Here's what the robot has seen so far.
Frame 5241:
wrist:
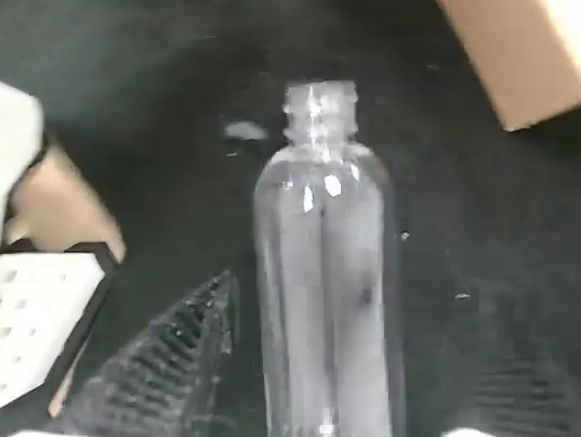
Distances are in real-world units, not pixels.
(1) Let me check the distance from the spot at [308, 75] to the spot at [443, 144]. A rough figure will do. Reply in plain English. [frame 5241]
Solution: The 3D distance between the spot at [308, 75] and the spot at [443, 144] comes to 2 inches.
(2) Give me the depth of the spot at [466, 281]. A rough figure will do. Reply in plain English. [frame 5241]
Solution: By my estimate, the spot at [466, 281] is 7 inches from the camera.
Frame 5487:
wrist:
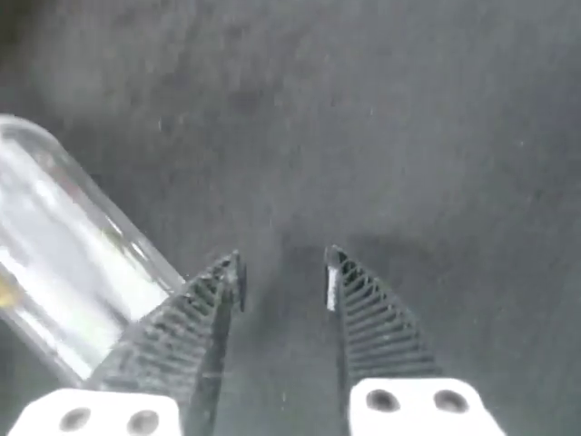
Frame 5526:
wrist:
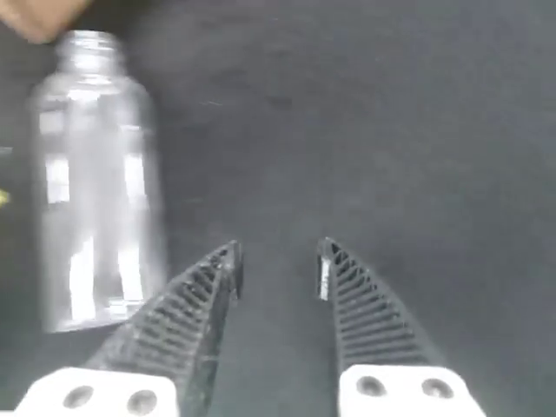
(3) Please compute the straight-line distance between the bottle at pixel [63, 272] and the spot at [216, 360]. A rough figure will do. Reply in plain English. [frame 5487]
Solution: The spot at [216, 360] lies at a distance from the bottle at pixel [63, 272] of about 3 inches.
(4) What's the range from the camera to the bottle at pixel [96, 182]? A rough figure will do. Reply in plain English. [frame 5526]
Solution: The depth of the bottle at pixel [96, 182] is 7 inches.
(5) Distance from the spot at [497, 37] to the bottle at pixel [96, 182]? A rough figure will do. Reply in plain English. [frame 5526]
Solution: A string stretched from the bottle at pixel [96, 182] to the spot at [497, 37] would measure 8 inches.
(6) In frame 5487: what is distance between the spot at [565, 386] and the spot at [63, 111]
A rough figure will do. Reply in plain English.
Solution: The real-world distance between the spot at [565, 386] and the spot at [63, 111] is approximately 8 inches.
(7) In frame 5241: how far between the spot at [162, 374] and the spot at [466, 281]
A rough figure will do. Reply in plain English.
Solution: A straight line from the spot at [162, 374] to the spot at [466, 281] would be 5 inches long.
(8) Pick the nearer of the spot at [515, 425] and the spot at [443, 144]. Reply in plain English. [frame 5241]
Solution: Looking at the spot at [515, 425] and the spot at [443, 144], what sits nearer the lens is the spot at [515, 425].
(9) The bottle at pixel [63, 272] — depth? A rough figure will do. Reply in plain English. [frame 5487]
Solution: Looking through the camera, the bottle at pixel [63, 272] is about 6 inches away.
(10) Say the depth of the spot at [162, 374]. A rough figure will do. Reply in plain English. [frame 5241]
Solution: The spot at [162, 374] lies at roughly 4 inches from the camera.
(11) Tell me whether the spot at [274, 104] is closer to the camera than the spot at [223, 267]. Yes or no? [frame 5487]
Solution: No
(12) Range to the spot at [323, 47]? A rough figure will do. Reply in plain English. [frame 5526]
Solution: The spot at [323, 47] appears at a camera distance of 8 inches.
